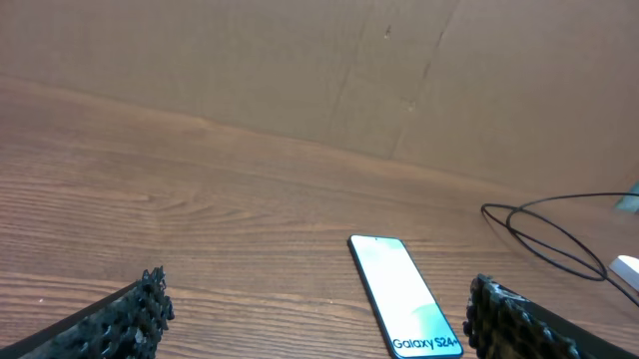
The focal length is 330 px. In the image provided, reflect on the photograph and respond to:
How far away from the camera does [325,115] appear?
617mm

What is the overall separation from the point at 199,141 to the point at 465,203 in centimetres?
47.9

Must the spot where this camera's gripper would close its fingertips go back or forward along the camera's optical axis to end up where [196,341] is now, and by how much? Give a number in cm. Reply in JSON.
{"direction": "forward", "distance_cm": 15.0}

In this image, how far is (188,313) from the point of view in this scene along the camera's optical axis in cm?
26.3

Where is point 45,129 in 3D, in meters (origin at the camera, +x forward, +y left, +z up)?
(0.415, 0.355, 0.066)

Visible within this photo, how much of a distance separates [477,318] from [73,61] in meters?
0.648

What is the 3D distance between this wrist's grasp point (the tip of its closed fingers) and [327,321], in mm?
221

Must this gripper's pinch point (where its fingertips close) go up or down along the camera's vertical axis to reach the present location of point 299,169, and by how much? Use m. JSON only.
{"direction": "up", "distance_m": 0.052}

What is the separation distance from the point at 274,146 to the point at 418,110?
294mm

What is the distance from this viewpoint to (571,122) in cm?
70.0

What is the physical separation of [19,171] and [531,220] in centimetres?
78.6

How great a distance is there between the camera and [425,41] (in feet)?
1.895

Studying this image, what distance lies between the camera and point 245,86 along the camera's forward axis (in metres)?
0.570

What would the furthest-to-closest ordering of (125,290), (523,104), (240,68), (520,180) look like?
1. (520,180)
2. (523,104)
3. (240,68)
4. (125,290)

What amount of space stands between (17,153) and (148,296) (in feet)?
1.324

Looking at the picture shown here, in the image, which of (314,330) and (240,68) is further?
(240,68)

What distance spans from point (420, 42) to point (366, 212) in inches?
13.08

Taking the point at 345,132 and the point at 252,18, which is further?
the point at 345,132

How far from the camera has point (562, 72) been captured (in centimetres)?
63.8

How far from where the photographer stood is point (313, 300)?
310 millimetres

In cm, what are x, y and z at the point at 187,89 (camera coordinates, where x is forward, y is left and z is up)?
(55.8, 23.0, 15.7)

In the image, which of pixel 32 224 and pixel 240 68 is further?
pixel 240 68

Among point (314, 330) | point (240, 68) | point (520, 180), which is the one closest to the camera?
point (314, 330)

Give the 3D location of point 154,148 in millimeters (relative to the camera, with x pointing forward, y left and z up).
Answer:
(453, 233, 45)

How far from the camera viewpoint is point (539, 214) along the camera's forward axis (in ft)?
2.161

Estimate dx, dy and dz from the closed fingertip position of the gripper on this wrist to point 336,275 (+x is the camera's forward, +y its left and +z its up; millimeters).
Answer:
(252, -19, -68)

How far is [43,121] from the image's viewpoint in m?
0.428
